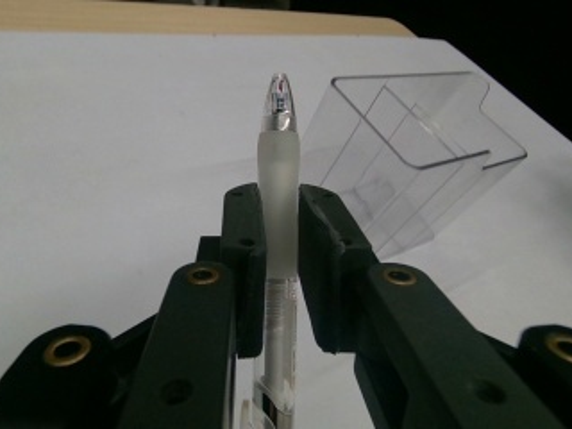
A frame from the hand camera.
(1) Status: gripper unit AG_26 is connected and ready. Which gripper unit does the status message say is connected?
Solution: The status message says unit AG_26 is connected.
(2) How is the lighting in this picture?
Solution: The lighting is rather dim, with a dark area in the upper right corner.
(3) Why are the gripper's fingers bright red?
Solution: They aren't red; they're black.
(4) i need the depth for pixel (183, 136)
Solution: Around 0.270 m
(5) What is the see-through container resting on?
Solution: It is resting on a white surface.
